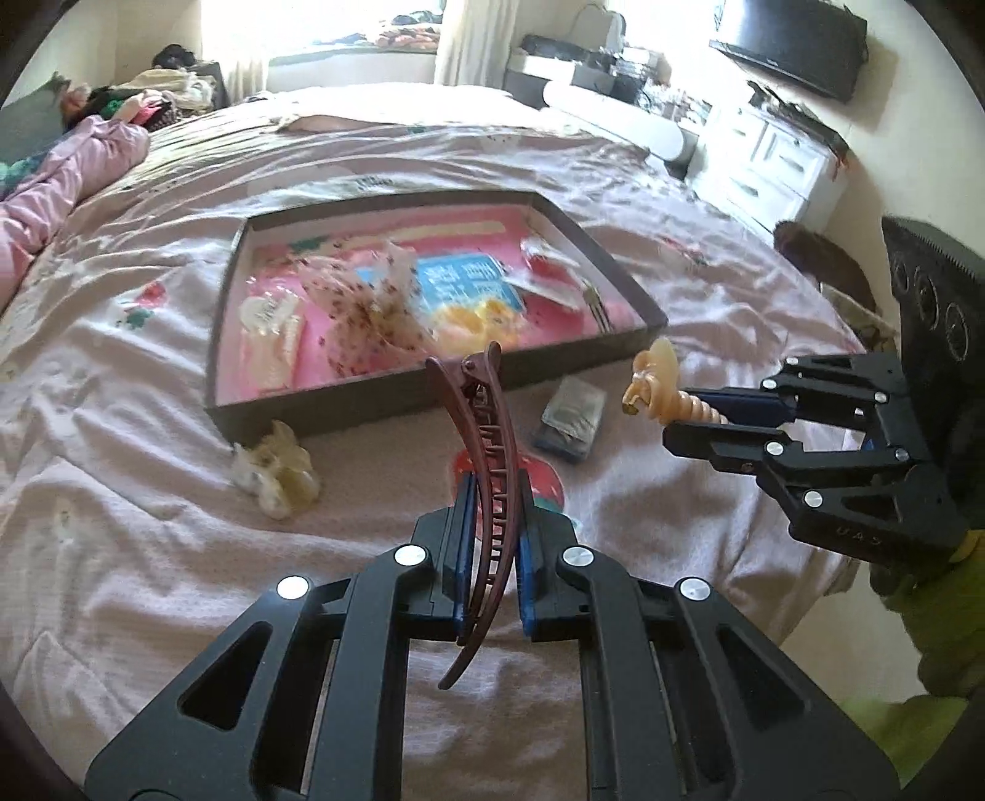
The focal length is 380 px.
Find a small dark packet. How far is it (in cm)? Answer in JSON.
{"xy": [569, 419], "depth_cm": 20.3}
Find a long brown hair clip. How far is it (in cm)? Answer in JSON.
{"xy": [512, 489], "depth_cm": 9.4}
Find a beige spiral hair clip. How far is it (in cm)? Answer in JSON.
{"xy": [662, 391], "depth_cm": 14.3}
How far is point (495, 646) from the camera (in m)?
0.13
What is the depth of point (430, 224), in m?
0.35
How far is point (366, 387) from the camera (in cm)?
17.8
